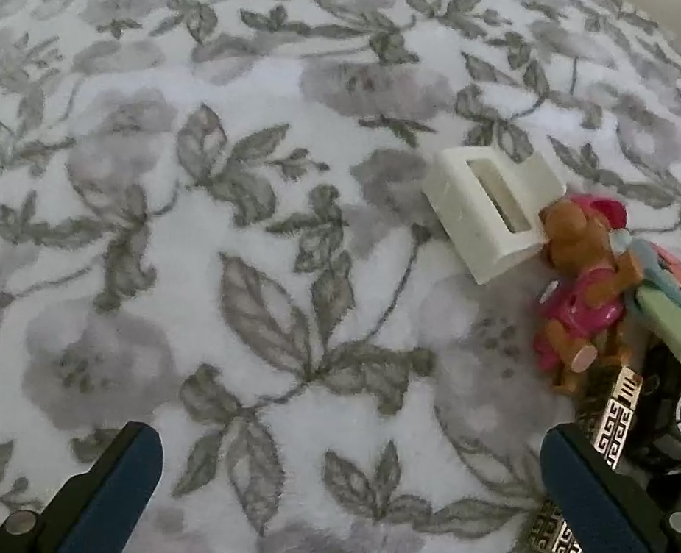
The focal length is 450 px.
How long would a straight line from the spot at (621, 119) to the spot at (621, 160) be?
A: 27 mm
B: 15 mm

A

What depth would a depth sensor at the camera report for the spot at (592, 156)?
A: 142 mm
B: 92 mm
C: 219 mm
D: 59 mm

C

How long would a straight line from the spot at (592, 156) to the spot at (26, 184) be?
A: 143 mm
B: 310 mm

B

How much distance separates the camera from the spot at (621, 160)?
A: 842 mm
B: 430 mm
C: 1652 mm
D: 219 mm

D

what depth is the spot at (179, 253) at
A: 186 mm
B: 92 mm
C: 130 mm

A

